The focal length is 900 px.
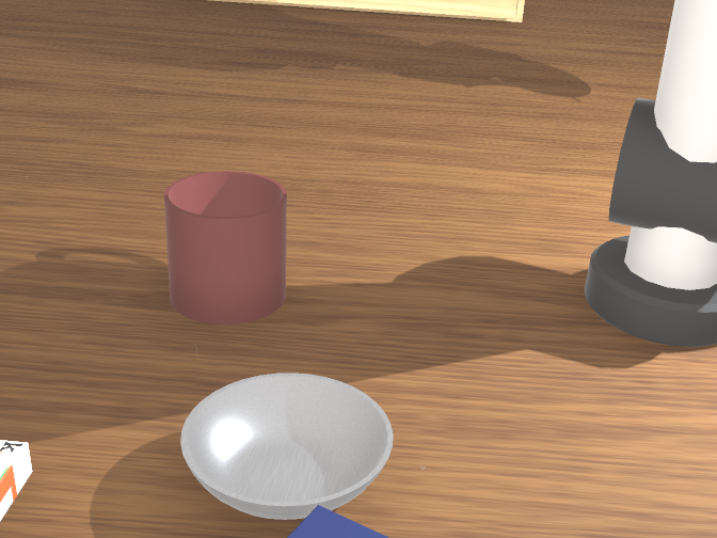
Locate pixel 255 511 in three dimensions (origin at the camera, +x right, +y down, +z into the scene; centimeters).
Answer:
(-5.1, 11.9, 44.6)

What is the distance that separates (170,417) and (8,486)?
4.10 inches

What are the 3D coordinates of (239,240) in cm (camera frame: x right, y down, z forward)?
(-8.1, -1.9, 61.4)

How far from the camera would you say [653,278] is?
2.140 ft

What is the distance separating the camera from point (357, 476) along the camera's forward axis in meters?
0.490

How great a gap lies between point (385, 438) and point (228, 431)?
9.2 cm

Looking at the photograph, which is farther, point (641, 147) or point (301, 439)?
point (641, 147)

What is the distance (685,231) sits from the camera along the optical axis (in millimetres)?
627

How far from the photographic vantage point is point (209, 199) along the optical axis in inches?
26.87

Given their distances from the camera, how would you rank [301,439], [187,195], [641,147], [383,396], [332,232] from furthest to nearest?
[332,232]
[187,195]
[641,147]
[383,396]
[301,439]

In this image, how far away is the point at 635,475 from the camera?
20.34 inches

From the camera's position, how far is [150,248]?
0.742 m

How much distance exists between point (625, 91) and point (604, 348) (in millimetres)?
687

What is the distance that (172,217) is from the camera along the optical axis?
62.1 cm

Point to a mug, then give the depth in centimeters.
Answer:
(226, 250), 61.5 centimeters

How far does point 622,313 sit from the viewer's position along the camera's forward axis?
0.650m

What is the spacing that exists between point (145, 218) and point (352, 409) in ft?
1.141

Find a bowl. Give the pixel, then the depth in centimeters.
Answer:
(286, 444), 52.2 centimeters
